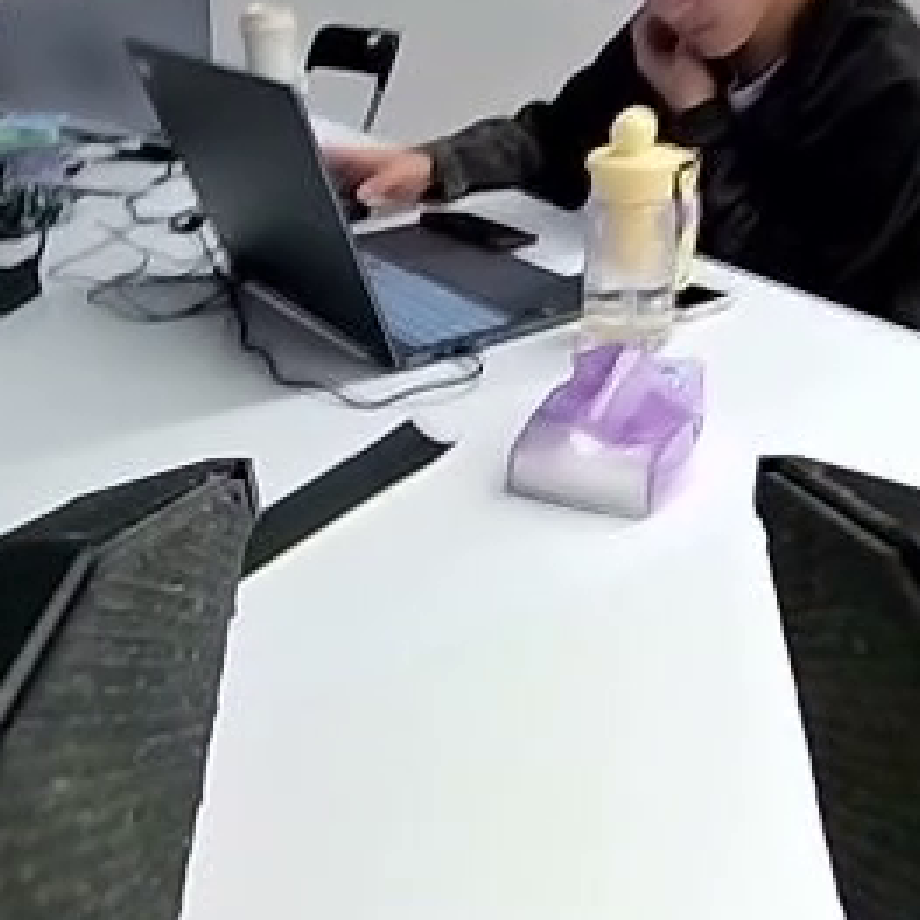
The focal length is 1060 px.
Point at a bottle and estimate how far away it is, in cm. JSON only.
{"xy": [638, 173], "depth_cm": 76.6}
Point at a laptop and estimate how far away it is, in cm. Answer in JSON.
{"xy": [358, 285], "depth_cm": 77.4}
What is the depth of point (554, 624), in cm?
54.0
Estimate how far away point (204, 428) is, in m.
0.731
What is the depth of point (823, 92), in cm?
99.4
